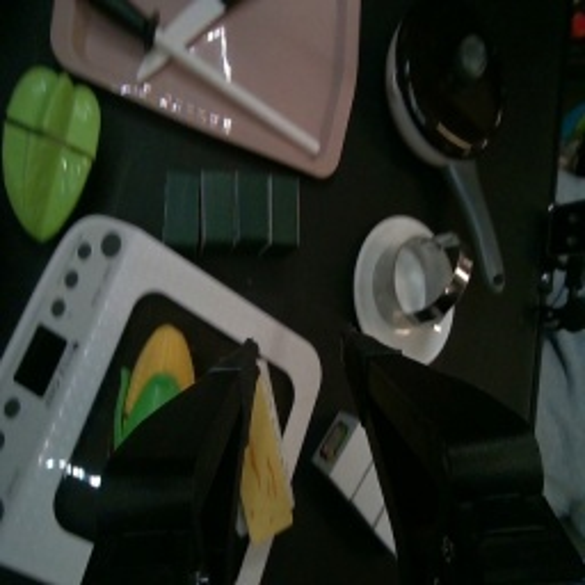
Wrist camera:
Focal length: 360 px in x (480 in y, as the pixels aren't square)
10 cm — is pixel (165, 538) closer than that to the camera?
yes
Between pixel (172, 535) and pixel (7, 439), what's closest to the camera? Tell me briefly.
I'd say pixel (172, 535).
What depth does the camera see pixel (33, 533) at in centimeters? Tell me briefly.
The camera is 17.9 cm from pixel (33, 533).
